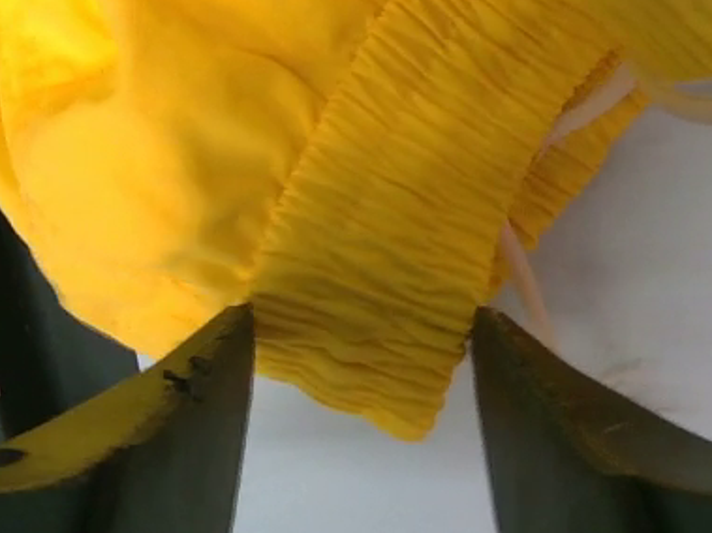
Question: For this image, determine the depth of the spot at pixel 181,404.
Answer: 96mm

Question: 100mm — is the spot at pixel 701,344 closer than that to the camera?
Answer: no

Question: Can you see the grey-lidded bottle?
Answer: no

Question: Find the waistband and give the pixel. (Use "skip" if it's out of view.)
Answer: 397,218

